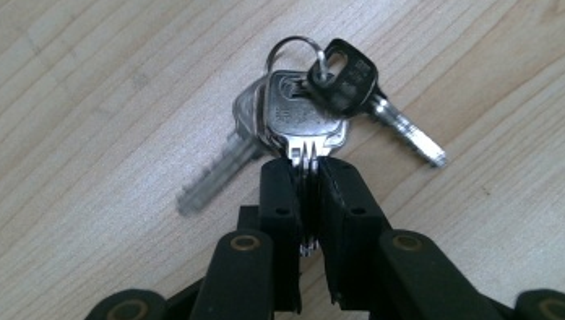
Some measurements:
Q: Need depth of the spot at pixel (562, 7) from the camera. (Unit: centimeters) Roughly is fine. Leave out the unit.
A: 12
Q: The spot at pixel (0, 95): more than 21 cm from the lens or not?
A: no
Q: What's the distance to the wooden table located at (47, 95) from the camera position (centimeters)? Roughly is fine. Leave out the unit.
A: 11
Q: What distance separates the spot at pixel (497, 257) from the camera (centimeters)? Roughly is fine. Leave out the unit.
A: 11
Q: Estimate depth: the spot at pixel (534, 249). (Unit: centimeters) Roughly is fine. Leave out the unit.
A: 11
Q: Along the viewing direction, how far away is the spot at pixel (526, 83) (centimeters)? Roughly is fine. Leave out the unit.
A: 11
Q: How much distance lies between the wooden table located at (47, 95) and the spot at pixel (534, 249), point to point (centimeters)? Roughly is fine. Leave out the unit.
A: 16
